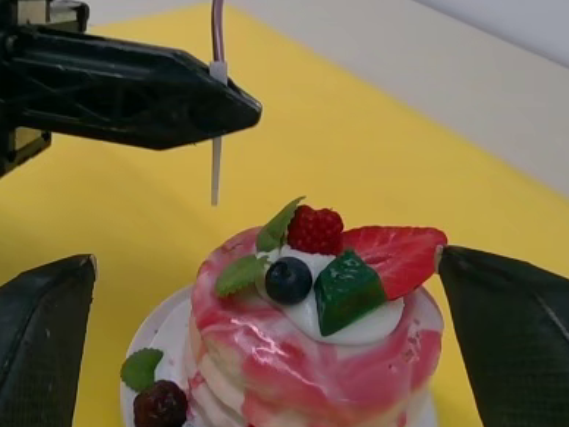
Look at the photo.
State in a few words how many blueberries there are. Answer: One blueberry
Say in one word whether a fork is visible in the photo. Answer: No
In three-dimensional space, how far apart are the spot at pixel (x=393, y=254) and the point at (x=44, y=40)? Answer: 125 mm
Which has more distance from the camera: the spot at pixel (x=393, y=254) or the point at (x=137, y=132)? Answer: the spot at pixel (x=393, y=254)
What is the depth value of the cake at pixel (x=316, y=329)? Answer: 174 mm
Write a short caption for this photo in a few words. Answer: Fruit-topped pink dessert below a robot gripper
